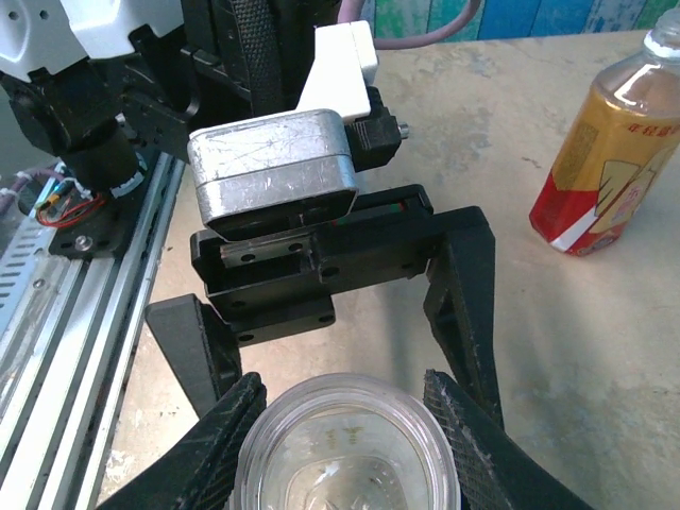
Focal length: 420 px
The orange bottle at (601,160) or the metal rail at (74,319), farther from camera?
That's the metal rail.
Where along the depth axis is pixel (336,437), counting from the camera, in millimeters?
Around 80 mm.
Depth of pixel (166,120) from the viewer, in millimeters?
Pixel (166,120) sits about 220 mm away.
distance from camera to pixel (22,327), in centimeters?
The camera is 34.3 cm from pixel (22,327).
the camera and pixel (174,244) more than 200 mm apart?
Yes
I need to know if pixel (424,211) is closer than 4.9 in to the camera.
No
